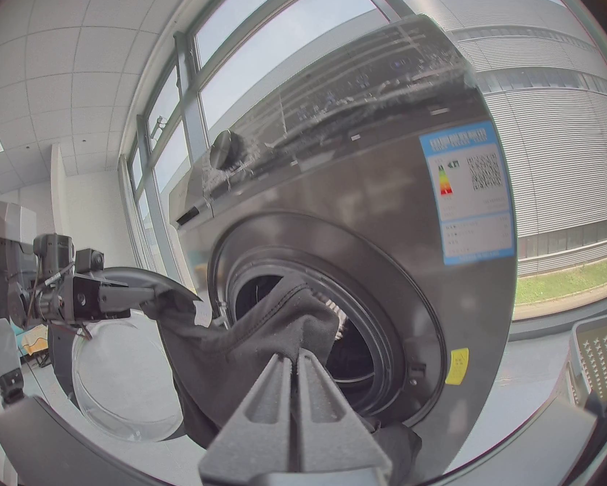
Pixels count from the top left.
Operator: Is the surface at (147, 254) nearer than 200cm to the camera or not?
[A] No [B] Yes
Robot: A
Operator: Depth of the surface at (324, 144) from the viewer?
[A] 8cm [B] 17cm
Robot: B
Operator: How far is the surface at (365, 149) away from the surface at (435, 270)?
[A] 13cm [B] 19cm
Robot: A
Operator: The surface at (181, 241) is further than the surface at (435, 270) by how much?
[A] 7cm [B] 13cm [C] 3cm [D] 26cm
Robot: D
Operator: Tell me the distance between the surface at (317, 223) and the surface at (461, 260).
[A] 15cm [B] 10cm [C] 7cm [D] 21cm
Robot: A
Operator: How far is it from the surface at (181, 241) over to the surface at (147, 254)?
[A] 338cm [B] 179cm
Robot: A
